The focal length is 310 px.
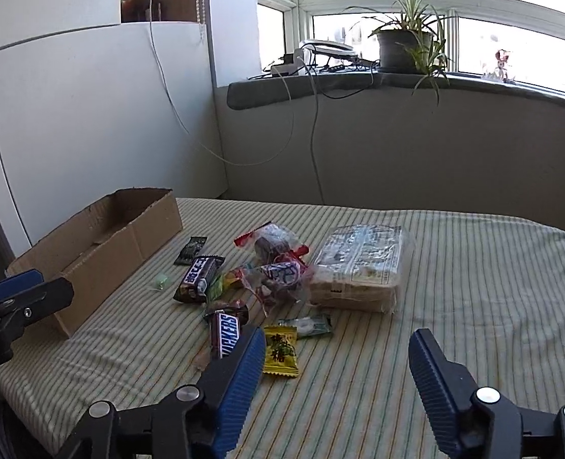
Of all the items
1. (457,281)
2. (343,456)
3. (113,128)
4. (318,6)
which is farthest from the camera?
(318,6)

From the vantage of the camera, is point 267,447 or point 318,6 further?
point 318,6

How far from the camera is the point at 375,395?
0.19m

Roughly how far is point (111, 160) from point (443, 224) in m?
0.61

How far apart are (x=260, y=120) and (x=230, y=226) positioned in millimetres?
466

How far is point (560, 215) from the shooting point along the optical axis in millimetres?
592

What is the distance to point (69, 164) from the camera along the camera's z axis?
1.540 feet

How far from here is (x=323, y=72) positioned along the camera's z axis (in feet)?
2.33

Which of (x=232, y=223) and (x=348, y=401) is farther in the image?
(x=232, y=223)

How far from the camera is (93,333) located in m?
0.28

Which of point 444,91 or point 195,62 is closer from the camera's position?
point 444,91

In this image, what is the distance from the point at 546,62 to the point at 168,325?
172.0 cm

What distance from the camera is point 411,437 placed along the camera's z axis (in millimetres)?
155

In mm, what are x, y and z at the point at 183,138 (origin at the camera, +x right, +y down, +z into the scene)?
(-259, -235, 757)

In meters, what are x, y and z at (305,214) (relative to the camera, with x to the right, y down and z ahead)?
(0.033, -0.021, 0.454)

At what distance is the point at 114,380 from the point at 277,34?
146.8 cm

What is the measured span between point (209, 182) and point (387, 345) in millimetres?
753

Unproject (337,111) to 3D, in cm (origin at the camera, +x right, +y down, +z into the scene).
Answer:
(12.6, -29.2, 72.1)

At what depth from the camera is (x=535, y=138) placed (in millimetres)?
547

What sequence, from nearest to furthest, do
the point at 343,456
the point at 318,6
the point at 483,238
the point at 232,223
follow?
1. the point at 343,456
2. the point at 483,238
3. the point at 232,223
4. the point at 318,6

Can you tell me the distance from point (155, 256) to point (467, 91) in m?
0.71

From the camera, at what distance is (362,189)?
788 mm

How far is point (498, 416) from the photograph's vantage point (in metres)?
0.05
